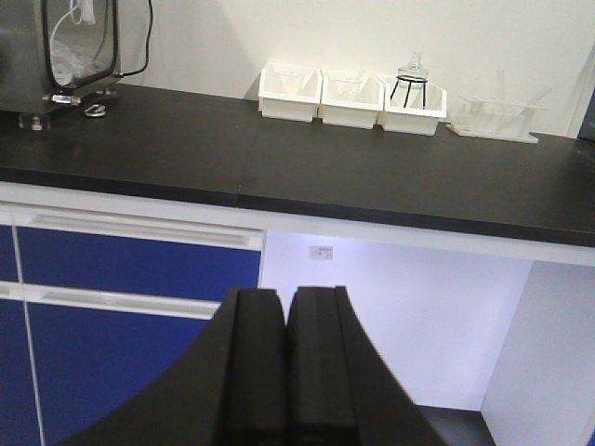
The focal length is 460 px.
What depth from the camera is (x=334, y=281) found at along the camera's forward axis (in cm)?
118.2

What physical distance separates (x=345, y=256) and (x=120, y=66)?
77.2cm

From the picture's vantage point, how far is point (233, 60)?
131.6 centimetres

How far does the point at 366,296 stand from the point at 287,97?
0.548 m

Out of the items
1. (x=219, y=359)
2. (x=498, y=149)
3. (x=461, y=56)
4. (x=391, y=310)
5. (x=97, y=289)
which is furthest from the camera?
(x=461, y=56)

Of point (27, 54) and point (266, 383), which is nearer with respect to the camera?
point (266, 383)

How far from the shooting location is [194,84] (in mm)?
1346

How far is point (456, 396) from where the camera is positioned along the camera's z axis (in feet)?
4.346

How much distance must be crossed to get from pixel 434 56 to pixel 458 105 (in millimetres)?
164

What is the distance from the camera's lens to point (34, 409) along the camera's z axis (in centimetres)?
90.0

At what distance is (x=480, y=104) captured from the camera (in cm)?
122.4

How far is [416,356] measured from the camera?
1.268 meters

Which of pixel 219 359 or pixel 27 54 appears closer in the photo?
pixel 219 359

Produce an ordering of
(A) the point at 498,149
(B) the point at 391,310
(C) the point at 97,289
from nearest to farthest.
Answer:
(C) the point at 97,289 < (A) the point at 498,149 < (B) the point at 391,310

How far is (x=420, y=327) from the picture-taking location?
4.032 feet

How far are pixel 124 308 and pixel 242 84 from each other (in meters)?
0.775

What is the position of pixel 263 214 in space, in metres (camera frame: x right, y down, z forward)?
(-0.035, 0.017, 0.706)

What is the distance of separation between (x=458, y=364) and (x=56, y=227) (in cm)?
107.9

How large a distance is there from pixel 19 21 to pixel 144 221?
15.69 inches

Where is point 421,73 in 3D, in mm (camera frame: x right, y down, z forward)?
(346, -331, 1180)

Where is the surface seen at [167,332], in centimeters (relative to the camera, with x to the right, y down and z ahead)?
(-20.9, 22.8, 81.5)

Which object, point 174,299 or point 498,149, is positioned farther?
point 498,149

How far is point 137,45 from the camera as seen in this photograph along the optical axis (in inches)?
51.30
